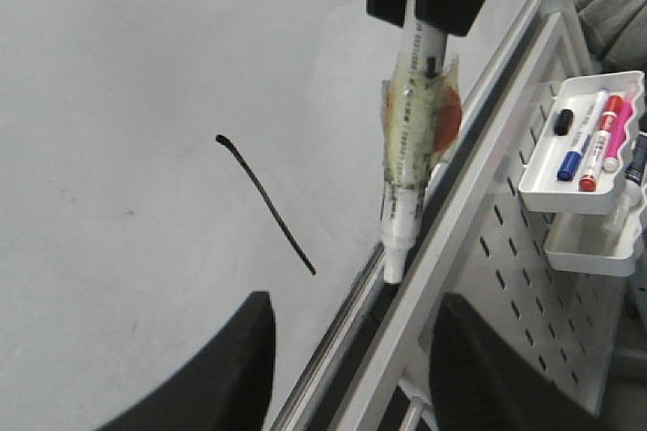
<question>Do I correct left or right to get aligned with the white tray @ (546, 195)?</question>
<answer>right</answer>
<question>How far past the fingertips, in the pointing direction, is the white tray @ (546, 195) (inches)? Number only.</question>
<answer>14.9</answer>
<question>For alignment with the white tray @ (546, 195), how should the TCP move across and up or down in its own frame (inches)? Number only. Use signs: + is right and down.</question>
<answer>(7.4, 5.0)</answer>
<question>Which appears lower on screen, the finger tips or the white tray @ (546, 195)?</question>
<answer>the finger tips</answer>
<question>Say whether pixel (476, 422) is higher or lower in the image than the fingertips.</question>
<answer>lower</answer>
